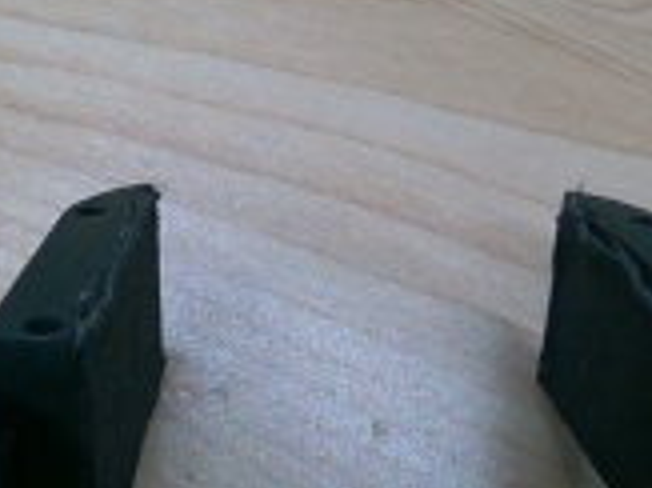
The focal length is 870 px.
The point at [338, 102] and the point at [582, 302] differ in depth, and the closer of them is the point at [582, 302].
The camera sees the point at [278, 414] at a depth of 10.5 cm.
As far as I can tell, the point at [634, 290] is 7.8 cm from the camera.
